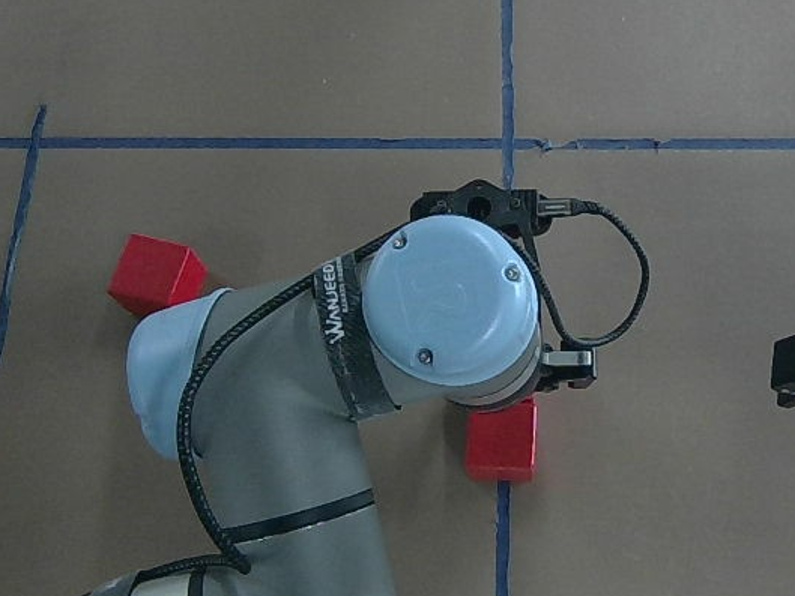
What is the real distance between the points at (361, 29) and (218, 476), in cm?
54.7
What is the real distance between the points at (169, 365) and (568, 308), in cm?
41.4
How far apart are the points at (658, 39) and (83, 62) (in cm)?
51.0
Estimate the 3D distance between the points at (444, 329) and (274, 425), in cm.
9.3
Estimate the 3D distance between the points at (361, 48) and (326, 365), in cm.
50.9
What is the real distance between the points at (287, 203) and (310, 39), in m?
0.159
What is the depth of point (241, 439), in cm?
48.3
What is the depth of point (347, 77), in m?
0.926
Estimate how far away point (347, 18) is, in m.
0.940
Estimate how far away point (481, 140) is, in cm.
90.1
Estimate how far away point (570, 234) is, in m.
0.865
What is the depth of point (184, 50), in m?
0.930
